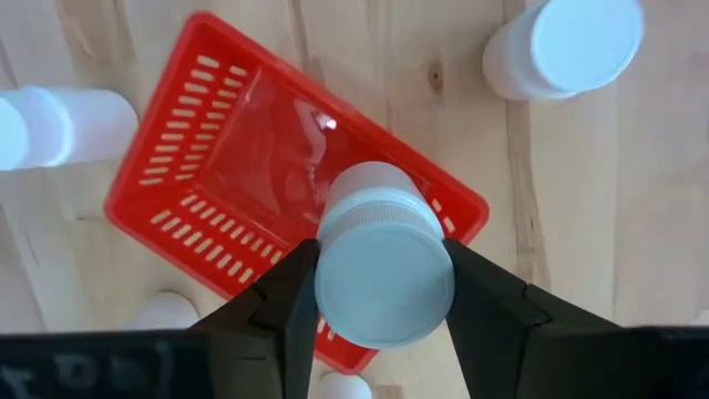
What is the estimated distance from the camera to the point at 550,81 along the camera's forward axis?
0.126 meters

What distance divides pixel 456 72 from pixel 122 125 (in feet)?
0.639

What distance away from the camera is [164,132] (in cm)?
17.3

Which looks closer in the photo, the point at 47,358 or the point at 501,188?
the point at 47,358

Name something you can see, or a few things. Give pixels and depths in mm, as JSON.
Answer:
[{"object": "bottle", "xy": [384, 267], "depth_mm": 88}, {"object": "basket", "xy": [211, 166], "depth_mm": 223}]

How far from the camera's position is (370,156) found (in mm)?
209

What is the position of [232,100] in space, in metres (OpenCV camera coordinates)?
(-0.069, -0.055, 0.204)

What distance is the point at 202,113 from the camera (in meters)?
0.188

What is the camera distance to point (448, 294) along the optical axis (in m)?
0.090

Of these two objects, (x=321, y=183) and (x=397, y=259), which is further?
(x=321, y=183)

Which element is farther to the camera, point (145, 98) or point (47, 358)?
point (145, 98)

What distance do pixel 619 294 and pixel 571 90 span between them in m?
0.152

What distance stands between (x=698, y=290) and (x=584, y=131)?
0.118 metres

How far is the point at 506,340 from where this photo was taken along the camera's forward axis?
0.226ft

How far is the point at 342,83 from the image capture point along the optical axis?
203 mm

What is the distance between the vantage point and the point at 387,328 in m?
0.091

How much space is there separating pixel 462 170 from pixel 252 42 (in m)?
0.129

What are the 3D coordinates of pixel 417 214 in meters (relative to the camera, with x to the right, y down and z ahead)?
(0.017, 0.005, 0.096)
